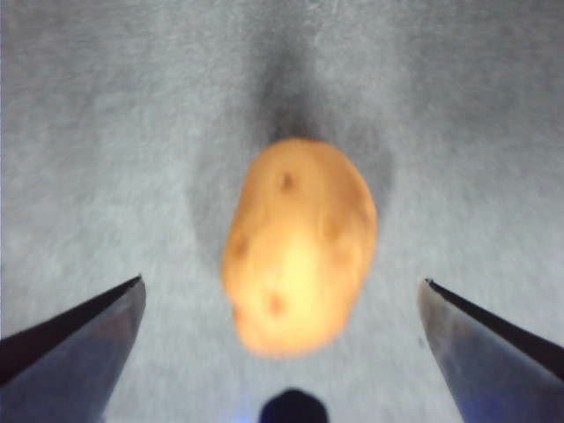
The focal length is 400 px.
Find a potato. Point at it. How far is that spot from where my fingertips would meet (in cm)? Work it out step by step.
Where the fingertips would meet: pixel (288, 286), depth ~ 13.4 cm
Potato: pixel (300, 246), depth ~ 15.8 cm
Ahead = object depth - fingertip depth = 15.8 - 13.4 = 2.4 cm
Right of the fingertips ~ 0.5 cm
Down from the fingertips ~ -1.2 cm
Straight-line distance = sqrt(ahead**2 + right**2 + down**2) = sqrt(2.4**2 + 0.5**2 + (-1.2)**2) = 2.7 cm
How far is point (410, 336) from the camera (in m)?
0.214
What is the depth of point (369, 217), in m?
0.166
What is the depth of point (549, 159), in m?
0.191
